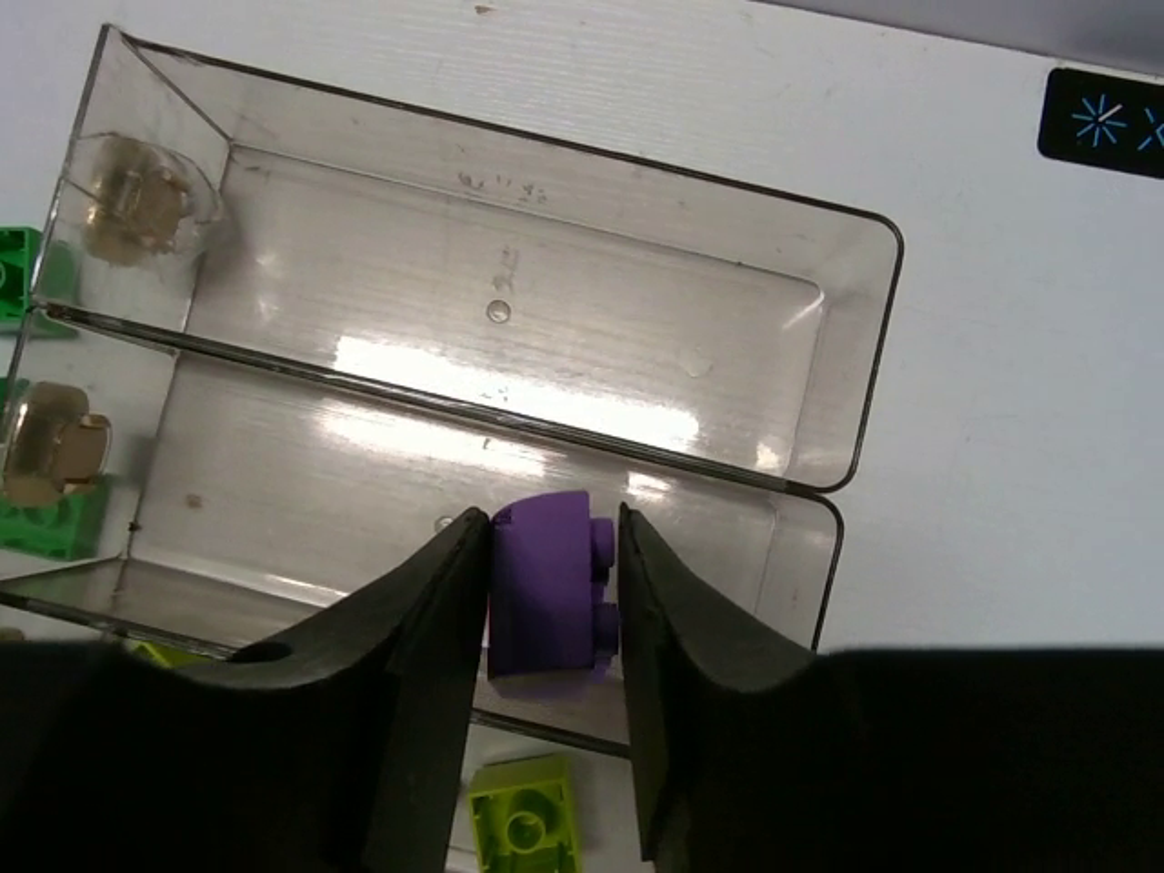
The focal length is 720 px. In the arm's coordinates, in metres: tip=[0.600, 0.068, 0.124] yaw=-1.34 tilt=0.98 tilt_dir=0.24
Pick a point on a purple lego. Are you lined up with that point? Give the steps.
Purple lego: at (546, 592)
Going straight down, the gripper lands at: (552, 526)
Gap right in the picture ≈ -0.001 m
Gap up in the picture ≈ -0.011 m
Picture right, in the arm's axes = (cos(yaw), sin(yaw)) = (cos(-1.34), sin(-1.34)) = (0.229, -0.973)
Picture up, in the arm's axes = (-sin(yaw), cos(yaw)) = (0.973, 0.229)
Move = gap right · picture right + gap up · picture up = -0.001 · (0.229, -0.973) + (-0.011) · (0.973, 0.229) = (-0.011, -0.002) m
New position = tip + move = (0.600, 0.068) + (-0.011, -0.002) = (0.589, 0.066) m
Length of the move = √((-0.011)² + (-0.002)²) = 0.011 m
Lined up (within 0.02 m)? 0.011 < 0.02, so yes
